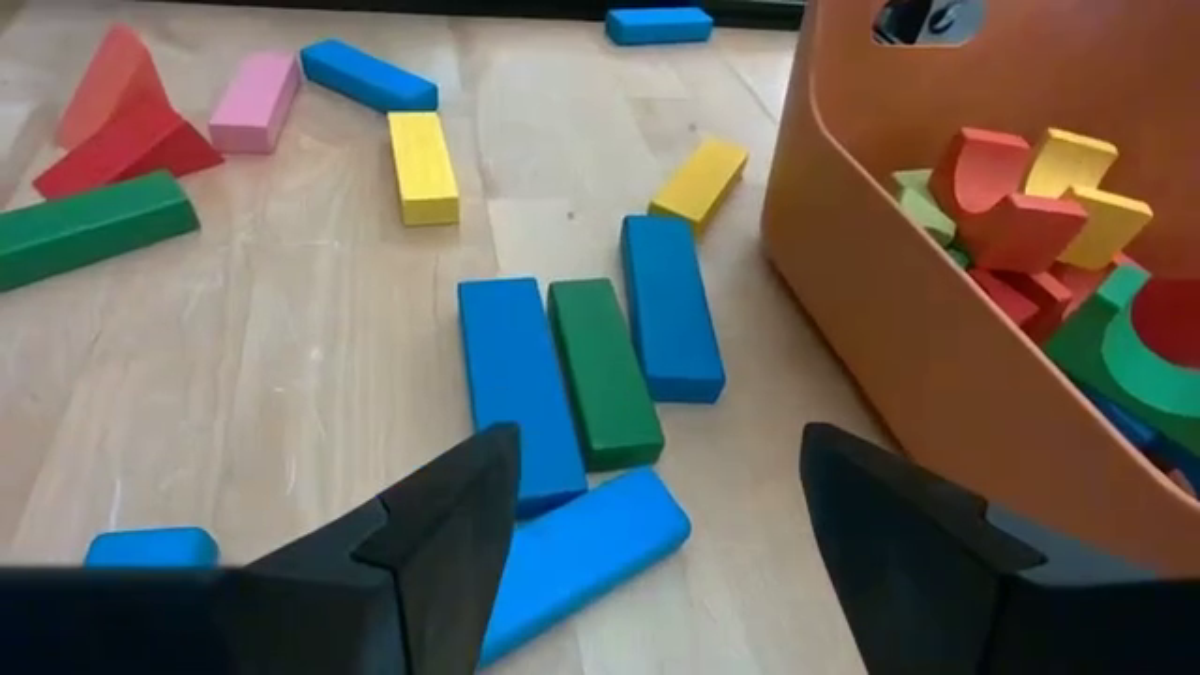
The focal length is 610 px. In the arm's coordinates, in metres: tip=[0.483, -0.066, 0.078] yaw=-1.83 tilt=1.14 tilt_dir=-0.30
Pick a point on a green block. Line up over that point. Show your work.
Green block: pixel (606, 383)
Spot straight below the gripper: (616, 615)
Gap right in the image ≈ -0.004 m
Gap up in the image ≈ 0.069 m
Image right, in the arm's axes = (cos(yaw), sin(yaw)) = (cos(-1.83), sin(-1.83)) = (-0.256, -0.967)
Image up, in the arm's axes = (-sin(yaw), cos(yaw)) = (0.967, -0.256)
Move = gap right × image right + gap up × image up = -0.004 × (-0.256, -0.967) + 0.069 × (0.967, -0.256) = (0.068, -0.014) m
New position = tip + move = (0.483, -0.066) + (0.068, -0.014) = (0.551, -0.080) m
Length of the move = √(0.068² + (-0.014)²) = 0.069 m
Lined up already (within 0.02 m)? 0.069 ≥ 0.02, so no
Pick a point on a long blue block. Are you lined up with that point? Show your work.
Long blue block: pixel (597, 540)
Spot straight below the gripper: (616, 615)
Gap right in the image ≈ -0.006 m
Gap up in the image ≈ 0.015 m
Image right, in the arm's axes = (cos(yaw), sin(yaw)) = (cos(-1.83), sin(-1.83)) = (-0.256, -0.967)
Image up, in the arm's axes = (-sin(yaw), cos(yaw)) = (0.967, -0.256)
Move = gap right × image right + gap up × image up = -0.006 × (-0.256, -0.967) + 0.015 × (0.967, -0.256) = (0.016, 0.002) m
New position = tip + move = (0.483, -0.066) + (0.016, 0.002) = (0.499, -0.064) m
Length of the move = √(0.016² + 0.002²) = 0.016 m
Lined up (within 0.02 m)? 0.016 < 0.02, so yes
